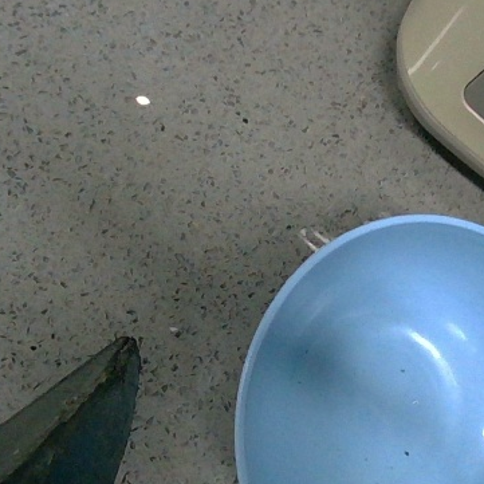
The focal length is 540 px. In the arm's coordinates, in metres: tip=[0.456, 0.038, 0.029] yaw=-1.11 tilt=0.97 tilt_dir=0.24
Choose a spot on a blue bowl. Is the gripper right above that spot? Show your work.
Blue bowl: pixel (416, 428)
Going straight down, the gripper lands at: (235, 422)
Offset right in the picture ≈ 0.073 m
Offset up in the picture ≈ 0.002 m
Picture right, in the arm's axes = (cos(yaw), sin(yaw)) = (cos(-1.11), sin(-1.11)) = (0.445, -0.896)
Picture up, in the arm's axes = (-sin(yaw), cos(yaw)) = (0.896, 0.445)
Move = offset right × picture right + offset up × picture up = 0.073 × (0.445, -0.896) + 0.002 × (0.896, 0.445) = (0.034, -0.065) m
Goal = tip + move = (0.456, 0.038) + (0.034, -0.065) = (0.490, -0.027) m
Distance to move = √(0.034² + (-0.065)²) = 0.073 m
Lined up (within 0.02 m)? 0.073 ≥ 0.02, so no
